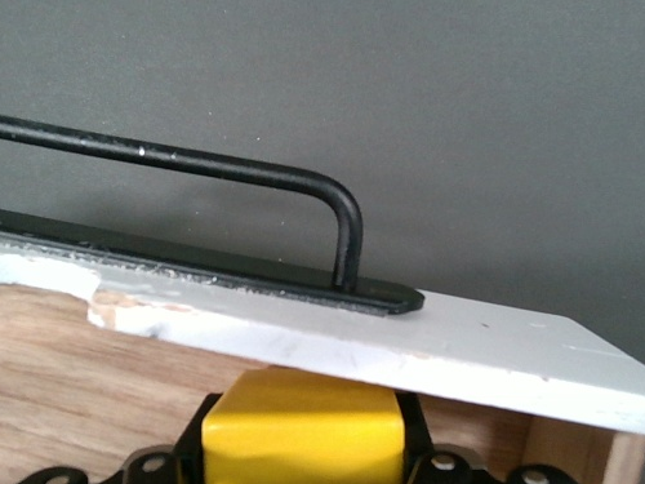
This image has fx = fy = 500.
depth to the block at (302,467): 12 centimetres
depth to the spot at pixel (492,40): 27 centimetres
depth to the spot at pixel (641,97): 27 centimetres
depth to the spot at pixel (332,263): 29 centimetres
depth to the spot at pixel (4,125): 15 centimetres
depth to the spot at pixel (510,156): 28 centimetres
